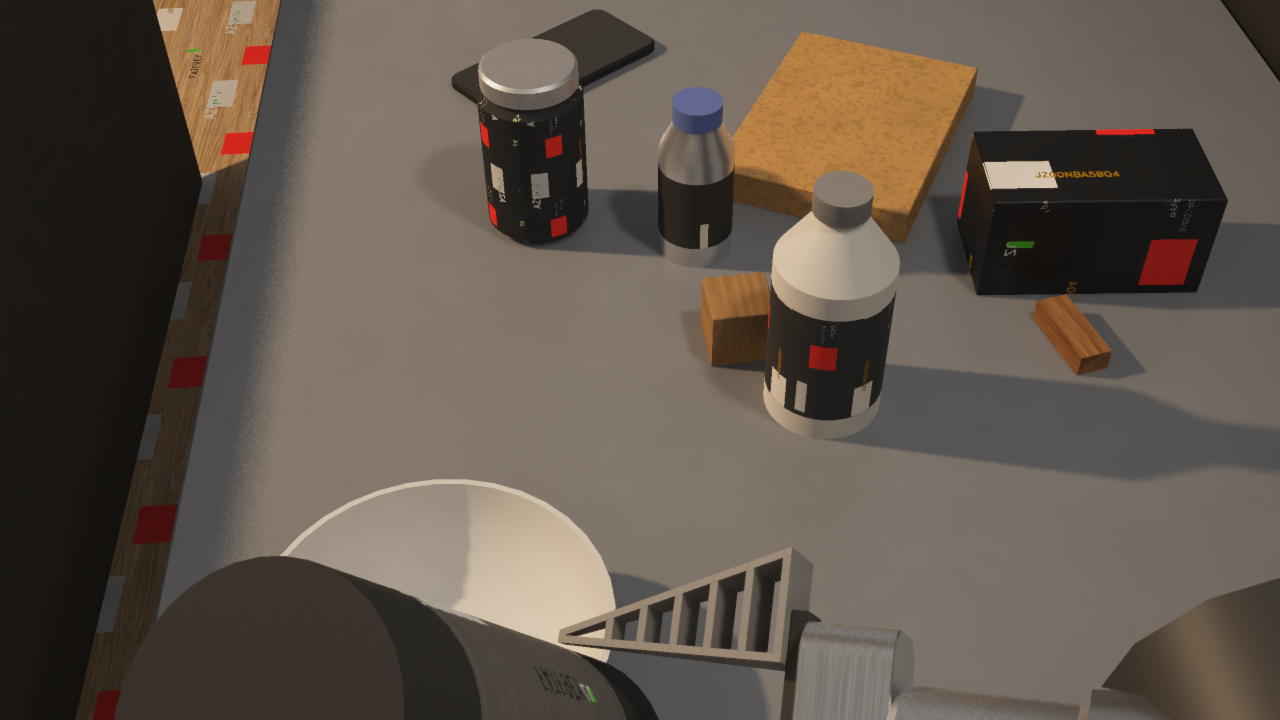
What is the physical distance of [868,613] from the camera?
2.324ft

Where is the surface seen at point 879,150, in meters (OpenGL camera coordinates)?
(0.158, 0.138, -0.948)

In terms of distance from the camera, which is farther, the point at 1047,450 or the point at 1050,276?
the point at 1050,276

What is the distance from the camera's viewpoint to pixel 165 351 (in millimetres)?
1728

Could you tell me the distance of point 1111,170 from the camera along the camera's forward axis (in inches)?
33.44

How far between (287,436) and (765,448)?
0.871ft

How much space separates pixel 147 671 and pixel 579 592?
0.36 meters

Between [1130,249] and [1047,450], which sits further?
[1130,249]

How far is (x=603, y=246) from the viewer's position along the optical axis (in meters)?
0.92

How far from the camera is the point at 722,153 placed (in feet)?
2.79

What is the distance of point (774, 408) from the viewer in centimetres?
80.0

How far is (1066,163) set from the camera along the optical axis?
855 mm

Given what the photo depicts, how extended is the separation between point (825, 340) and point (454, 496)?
0.675 feet

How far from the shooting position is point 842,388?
76.7 centimetres

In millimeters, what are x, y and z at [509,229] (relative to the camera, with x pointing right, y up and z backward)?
(-83, 83, -910)

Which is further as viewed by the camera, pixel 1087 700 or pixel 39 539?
pixel 39 539

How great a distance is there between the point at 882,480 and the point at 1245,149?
413mm

